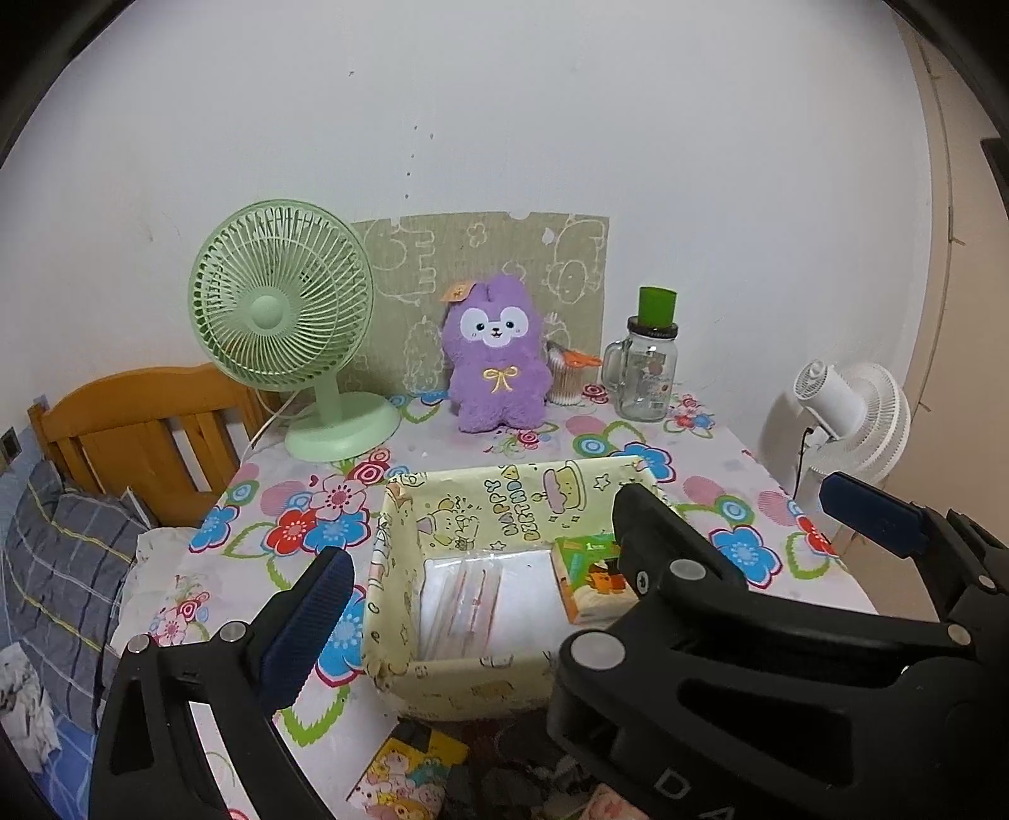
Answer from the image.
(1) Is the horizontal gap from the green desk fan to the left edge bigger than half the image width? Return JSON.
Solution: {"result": "no"}
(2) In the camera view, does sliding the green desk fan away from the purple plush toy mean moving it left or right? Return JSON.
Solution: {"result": "left"}
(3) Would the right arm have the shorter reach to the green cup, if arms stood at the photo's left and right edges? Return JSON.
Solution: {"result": "yes"}
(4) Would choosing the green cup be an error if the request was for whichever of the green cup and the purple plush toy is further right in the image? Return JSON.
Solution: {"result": "no"}
